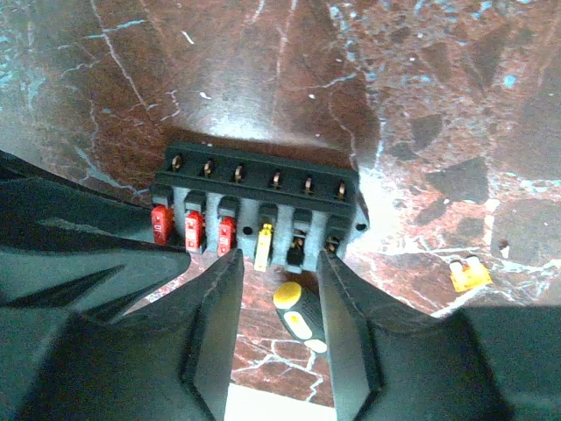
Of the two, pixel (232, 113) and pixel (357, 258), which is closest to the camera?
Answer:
Pixel (232, 113).
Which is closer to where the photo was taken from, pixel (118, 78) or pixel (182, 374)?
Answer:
Pixel (182, 374).
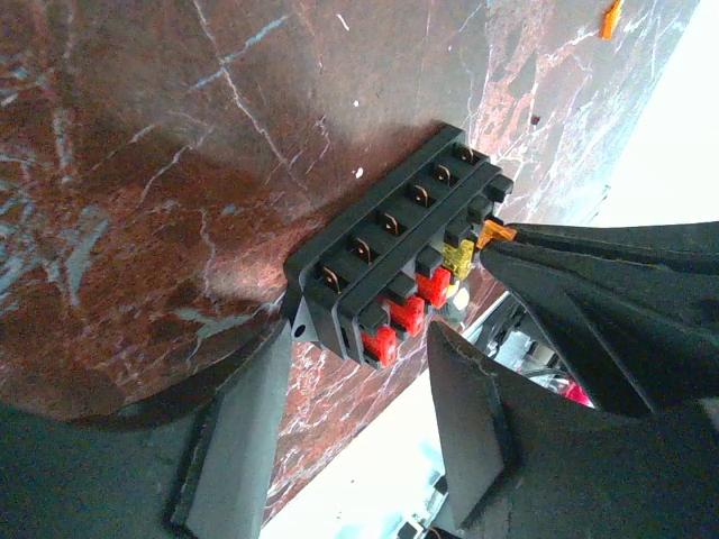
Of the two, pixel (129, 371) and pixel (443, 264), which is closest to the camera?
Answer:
Pixel (129, 371).
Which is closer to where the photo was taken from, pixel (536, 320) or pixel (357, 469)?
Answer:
Pixel (536, 320).
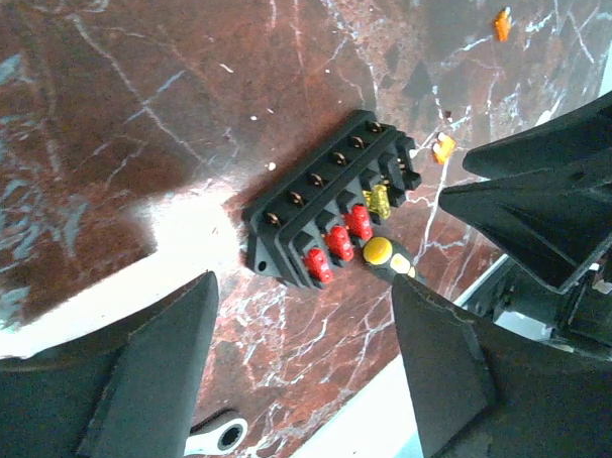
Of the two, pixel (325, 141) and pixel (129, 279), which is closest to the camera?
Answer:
Pixel (129, 279).
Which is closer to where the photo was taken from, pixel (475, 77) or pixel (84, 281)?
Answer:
Pixel (84, 281).
